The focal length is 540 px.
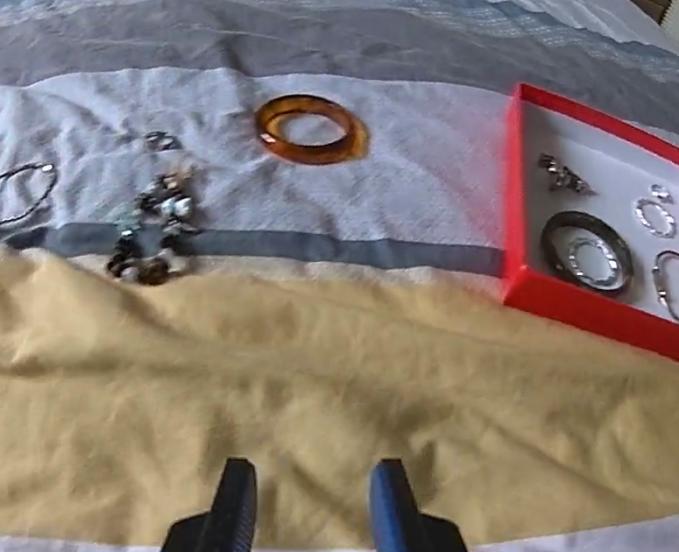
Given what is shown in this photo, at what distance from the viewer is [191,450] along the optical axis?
0.225m

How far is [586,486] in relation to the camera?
0.245m

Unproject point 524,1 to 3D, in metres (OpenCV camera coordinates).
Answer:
(0.264, -0.397, 0.667)

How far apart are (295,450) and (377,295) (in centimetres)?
10.5

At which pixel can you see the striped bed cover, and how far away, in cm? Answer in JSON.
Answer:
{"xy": [233, 33], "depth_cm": 46.1}

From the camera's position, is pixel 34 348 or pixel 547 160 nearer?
pixel 34 348

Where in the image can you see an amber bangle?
(312, 130)

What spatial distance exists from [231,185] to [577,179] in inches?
10.35

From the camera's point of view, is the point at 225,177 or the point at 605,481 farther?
the point at 225,177

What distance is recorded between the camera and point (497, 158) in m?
0.399

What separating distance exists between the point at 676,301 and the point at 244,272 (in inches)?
12.15

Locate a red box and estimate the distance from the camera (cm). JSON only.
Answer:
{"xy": [622, 318], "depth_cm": 29.0}

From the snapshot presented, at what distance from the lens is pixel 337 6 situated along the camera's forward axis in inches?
21.16

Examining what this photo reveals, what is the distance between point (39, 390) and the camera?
0.752ft

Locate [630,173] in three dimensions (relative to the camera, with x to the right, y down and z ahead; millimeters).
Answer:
(258, -97, 424)

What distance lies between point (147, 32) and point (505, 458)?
0.463m

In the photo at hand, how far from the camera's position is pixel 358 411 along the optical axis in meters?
0.250

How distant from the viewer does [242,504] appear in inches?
3.80

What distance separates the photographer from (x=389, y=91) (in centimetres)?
43.2

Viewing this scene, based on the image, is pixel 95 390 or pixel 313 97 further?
pixel 313 97
